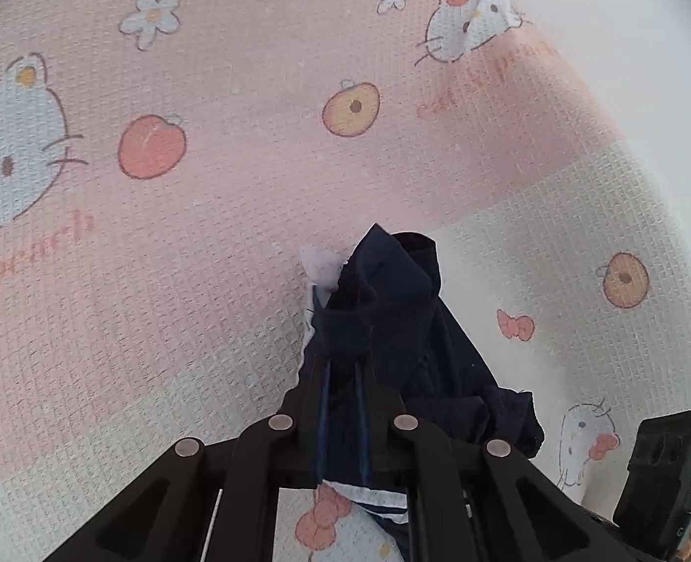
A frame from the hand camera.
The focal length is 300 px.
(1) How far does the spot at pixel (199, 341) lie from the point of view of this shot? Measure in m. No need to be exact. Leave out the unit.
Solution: 0.17
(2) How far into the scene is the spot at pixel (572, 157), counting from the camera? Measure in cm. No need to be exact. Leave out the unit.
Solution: 22
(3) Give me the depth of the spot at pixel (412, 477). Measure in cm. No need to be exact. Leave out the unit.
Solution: 6
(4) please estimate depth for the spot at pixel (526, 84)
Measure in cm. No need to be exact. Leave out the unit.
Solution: 22
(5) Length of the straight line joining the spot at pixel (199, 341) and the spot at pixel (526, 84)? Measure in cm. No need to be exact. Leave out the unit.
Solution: 36
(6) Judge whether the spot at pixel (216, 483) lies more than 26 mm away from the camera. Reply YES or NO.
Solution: YES.
